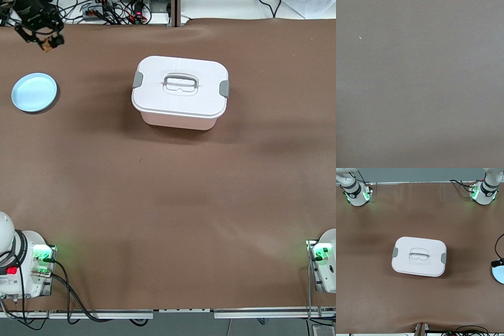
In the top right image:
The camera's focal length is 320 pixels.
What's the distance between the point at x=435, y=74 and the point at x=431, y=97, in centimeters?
4.7 cm.
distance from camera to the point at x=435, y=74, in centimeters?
65.2 cm.
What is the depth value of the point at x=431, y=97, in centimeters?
65.3 cm.
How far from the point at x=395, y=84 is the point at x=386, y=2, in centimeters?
16.7 cm.
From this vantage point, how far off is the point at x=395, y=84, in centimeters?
67.3 cm.
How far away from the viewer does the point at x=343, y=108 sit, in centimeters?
70.1 cm.
